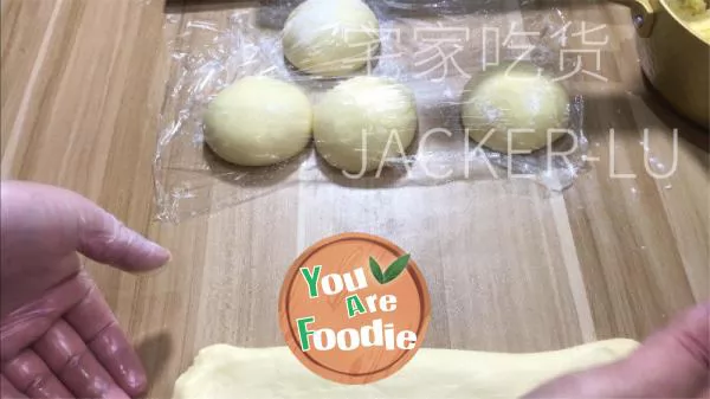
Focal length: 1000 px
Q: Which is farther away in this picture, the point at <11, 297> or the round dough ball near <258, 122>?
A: That would be the round dough ball near <258, 122>.
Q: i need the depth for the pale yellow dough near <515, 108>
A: 68.0 cm.
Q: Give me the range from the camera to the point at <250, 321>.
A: The point at <250, 321> sits about 63.6 cm away.
